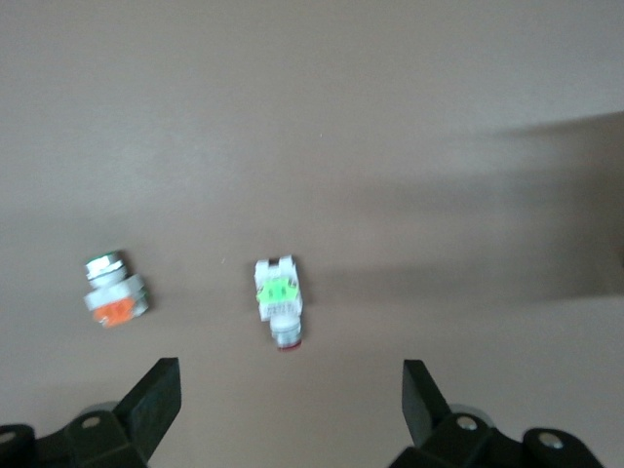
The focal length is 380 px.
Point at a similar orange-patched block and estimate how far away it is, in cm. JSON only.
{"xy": [114, 292], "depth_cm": 33.1}
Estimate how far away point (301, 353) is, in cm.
37.6
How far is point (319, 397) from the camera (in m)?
0.384
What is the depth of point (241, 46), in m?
0.329
